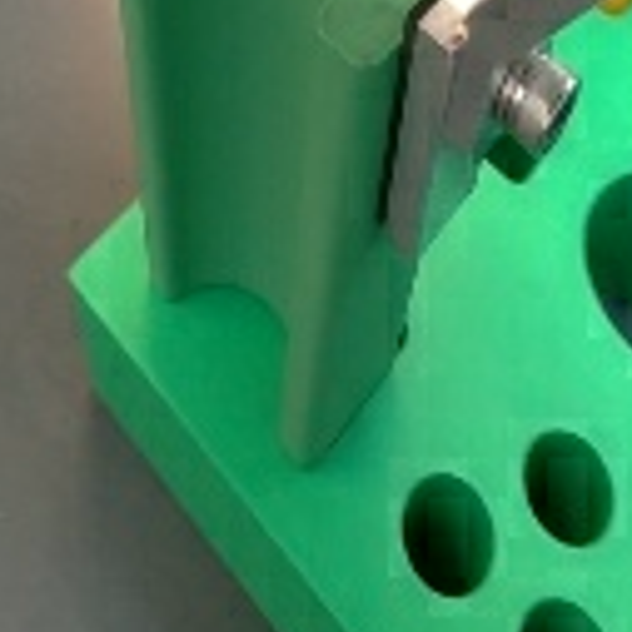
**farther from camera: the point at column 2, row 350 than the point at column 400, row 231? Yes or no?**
yes

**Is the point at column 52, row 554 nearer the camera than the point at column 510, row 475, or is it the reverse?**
point at column 510, row 475

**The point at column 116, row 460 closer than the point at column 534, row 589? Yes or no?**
no

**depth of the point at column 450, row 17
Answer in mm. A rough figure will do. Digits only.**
109

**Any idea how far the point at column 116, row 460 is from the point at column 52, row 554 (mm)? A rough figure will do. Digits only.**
28

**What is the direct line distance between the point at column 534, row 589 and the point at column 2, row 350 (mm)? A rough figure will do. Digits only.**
168

